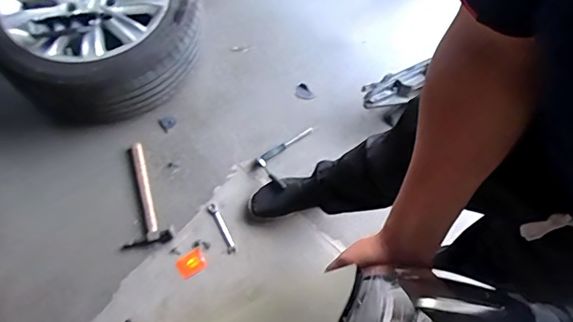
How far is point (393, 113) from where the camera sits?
1.40 m

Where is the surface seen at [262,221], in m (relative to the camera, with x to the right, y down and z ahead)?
(-0.070, 0.176, 1.246)

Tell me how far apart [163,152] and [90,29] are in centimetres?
39.8

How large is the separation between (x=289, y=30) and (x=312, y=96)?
0.33 m

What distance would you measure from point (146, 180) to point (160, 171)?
52 millimetres

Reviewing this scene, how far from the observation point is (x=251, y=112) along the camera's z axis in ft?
4.52

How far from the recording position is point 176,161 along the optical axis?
4.298 ft

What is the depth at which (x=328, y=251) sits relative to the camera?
1220 mm

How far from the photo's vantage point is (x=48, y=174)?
123.8cm

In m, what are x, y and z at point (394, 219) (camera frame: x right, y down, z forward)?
(0.120, 0.065, 0.478)

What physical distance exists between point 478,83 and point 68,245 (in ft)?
3.86

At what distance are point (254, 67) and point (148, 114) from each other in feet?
1.25

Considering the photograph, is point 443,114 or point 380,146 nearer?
point 443,114

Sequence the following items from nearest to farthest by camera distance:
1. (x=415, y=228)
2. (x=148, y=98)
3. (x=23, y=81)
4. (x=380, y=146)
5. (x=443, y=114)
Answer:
(x=443, y=114) → (x=415, y=228) → (x=380, y=146) → (x=23, y=81) → (x=148, y=98)

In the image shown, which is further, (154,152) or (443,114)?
(154,152)

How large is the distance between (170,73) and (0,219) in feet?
2.00

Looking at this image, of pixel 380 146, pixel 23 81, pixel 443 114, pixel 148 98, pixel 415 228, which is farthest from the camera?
pixel 148 98

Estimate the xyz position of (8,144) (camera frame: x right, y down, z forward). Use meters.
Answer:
(-0.787, -0.048, 1.221)

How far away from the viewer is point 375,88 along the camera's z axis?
125.3 centimetres

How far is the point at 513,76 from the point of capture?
38.1cm

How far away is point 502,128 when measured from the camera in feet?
1.34

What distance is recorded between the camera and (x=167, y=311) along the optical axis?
45.32 inches

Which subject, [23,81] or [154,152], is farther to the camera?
[154,152]
